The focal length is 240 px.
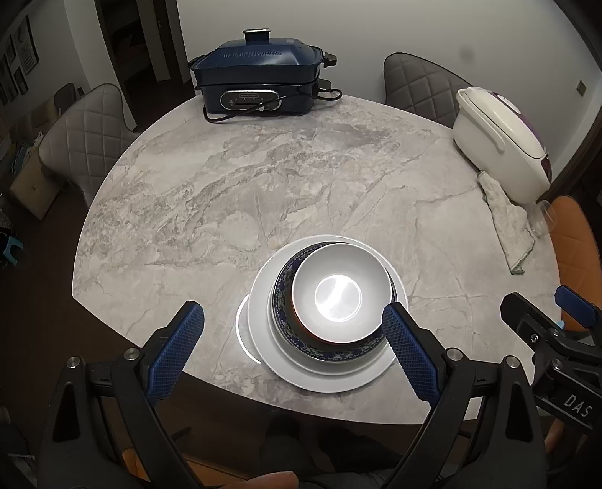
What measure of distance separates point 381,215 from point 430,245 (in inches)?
4.19

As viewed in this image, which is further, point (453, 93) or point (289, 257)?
point (453, 93)

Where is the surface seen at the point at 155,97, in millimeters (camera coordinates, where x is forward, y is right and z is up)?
(1935, -1626, 1655)

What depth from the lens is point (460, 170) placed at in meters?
0.492

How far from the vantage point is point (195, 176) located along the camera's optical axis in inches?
16.96

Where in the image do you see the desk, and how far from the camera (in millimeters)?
[261, 178], 432 millimeters

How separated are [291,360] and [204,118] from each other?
1.947 ft

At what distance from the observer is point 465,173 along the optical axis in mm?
490

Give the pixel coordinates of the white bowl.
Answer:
(338, 293)

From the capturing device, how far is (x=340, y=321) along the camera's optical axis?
264 millimetres

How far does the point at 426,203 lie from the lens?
1.402 feet

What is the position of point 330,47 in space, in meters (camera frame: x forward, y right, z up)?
(0.745, 0.131, 0.822)

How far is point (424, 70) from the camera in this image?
66.8cm

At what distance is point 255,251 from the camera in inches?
14.22

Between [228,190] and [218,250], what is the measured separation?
12.0 cm

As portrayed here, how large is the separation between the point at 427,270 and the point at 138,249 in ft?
1.624

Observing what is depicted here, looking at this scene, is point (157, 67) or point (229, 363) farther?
point (157, 67)

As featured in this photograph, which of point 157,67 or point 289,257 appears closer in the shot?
point 289,257

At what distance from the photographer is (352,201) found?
1.364ft
